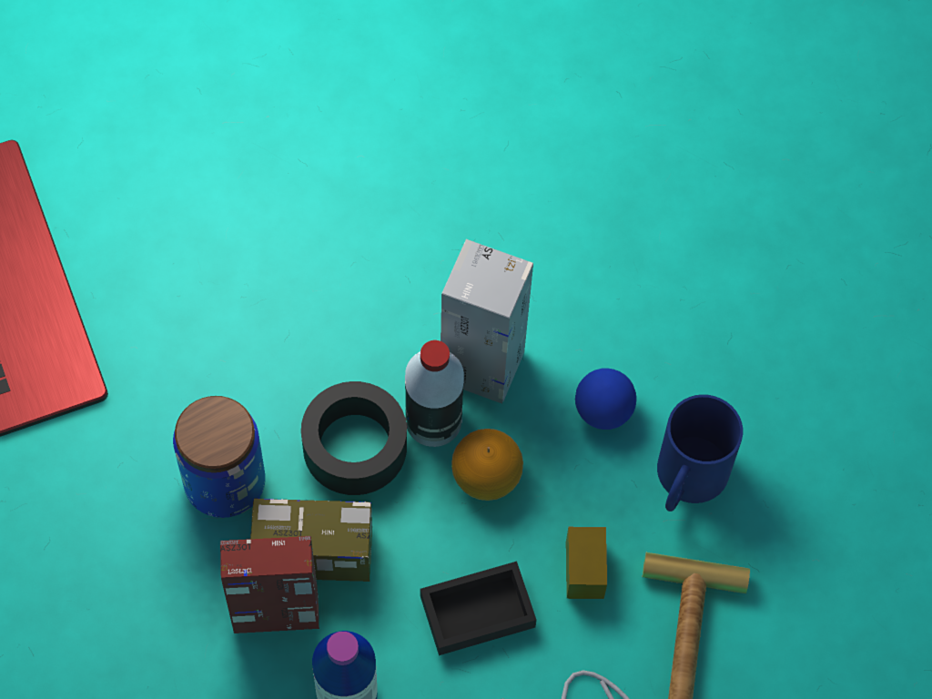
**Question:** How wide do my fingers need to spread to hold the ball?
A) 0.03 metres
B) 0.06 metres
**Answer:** B

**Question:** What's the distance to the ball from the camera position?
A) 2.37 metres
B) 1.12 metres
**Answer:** A

